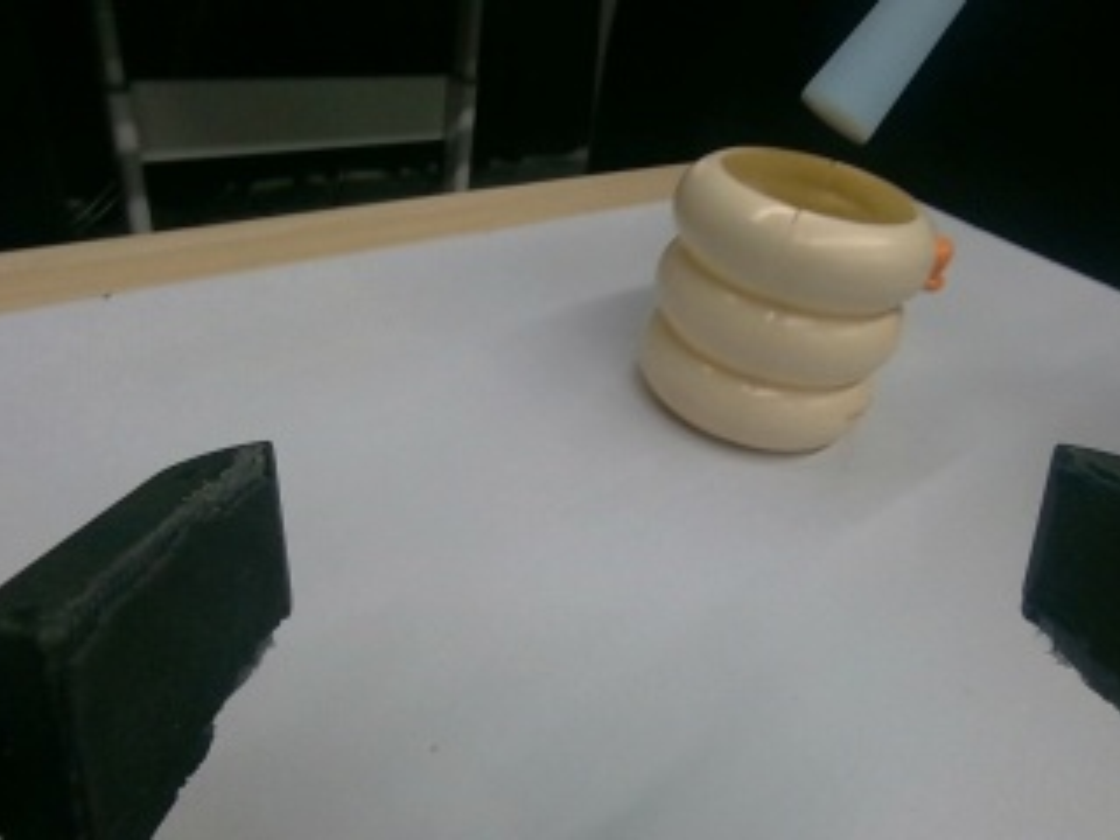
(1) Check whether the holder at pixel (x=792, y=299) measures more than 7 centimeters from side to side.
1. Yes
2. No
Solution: 1. Yes
